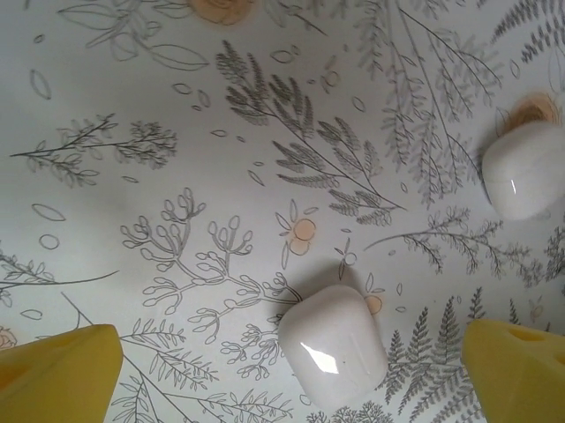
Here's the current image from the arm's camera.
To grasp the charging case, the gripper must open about 4.4 cm.
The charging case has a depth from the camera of 15.2 cm.
